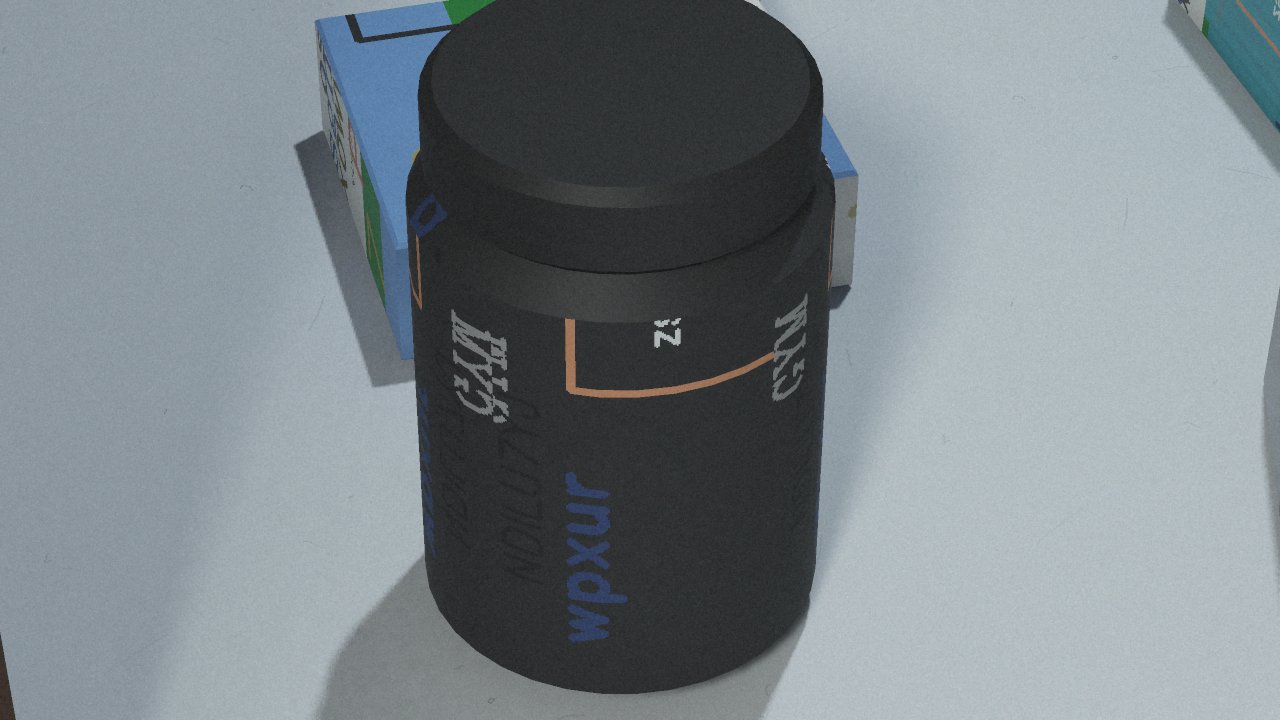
The jar at column 620, row 335 appears at a camera distance of 16.9in.
Point column 414, row 54 lies at roughly 22.6in from the camera.
The distance between the lens and point column 640, row 318 is 16.9in.
